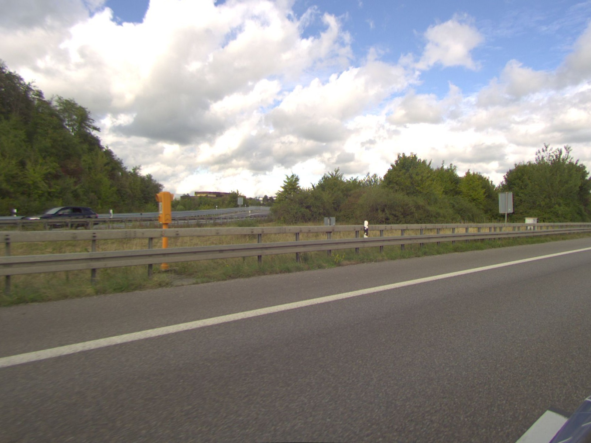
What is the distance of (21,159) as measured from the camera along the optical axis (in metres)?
54.3

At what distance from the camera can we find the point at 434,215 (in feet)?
97.2

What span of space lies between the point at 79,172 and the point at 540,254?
69480 millimetres

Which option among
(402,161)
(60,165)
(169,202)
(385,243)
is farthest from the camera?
(60,165)

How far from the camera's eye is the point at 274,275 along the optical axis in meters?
8.98

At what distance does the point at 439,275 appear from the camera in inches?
358

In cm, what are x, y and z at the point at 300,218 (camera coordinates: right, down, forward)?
(57, -27, 3701)

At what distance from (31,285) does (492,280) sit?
9882mm

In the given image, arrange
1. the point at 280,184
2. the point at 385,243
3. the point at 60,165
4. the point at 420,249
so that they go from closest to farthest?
the point at 385,243 < the point at 420,249 < the point at 280,184 < the point at 60,165

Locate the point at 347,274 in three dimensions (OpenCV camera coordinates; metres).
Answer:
(1.31, 1.28, 9.25)

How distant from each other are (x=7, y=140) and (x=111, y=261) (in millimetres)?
60050

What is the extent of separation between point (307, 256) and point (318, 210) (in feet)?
84.9

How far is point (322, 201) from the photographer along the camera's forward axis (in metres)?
38.7

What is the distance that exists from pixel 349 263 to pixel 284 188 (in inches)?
1134

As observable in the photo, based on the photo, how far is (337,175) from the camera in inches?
2089

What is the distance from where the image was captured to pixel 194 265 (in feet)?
32.3

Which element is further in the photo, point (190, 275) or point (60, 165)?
point (60, 165)

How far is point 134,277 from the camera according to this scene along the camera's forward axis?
7.83 metres

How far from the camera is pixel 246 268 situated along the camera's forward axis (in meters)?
9.10

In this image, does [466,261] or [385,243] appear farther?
[385,243]

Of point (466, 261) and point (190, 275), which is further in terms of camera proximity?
point (466, 261)

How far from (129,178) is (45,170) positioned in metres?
28.3

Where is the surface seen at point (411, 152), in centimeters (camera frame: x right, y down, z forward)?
(1094, -620, 3412)
